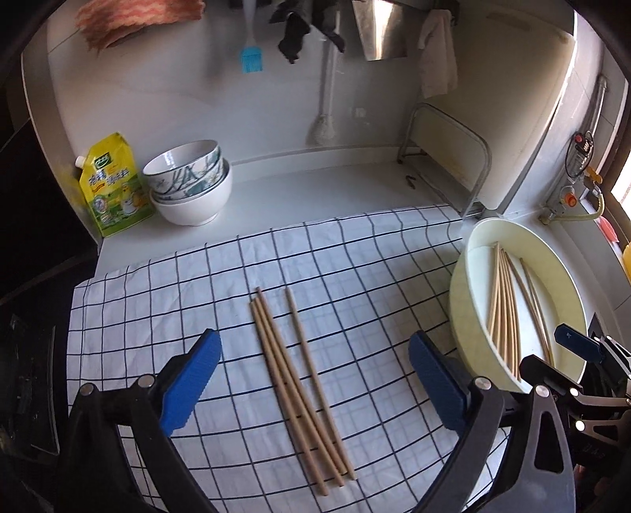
How far away from the viewer does the white black-gridded cloth seen at (158, 284) sit?
[A] 0.19 m
[B] 0.28 m

B

How big is the depth gap between pixel (432, 184) and pixel (379, 329)?
[A] 0.10 m
[B] 0.24 m
[C] 0.16 m

C

Find the depth of the round cream-white plastic basin seen at (460, 300).
[A] 1.03 m
[B] 0.50 m
[C] 0.24 m
[D] 2.15 m

C

How much deeper does pixel (280, 101) sit in the image than the stacked white patterned bowls seen at (189, 186)?
[A] 0.19 m
[B] 0.07 m
[C] 0.11 m
[D] 0.31 m

B

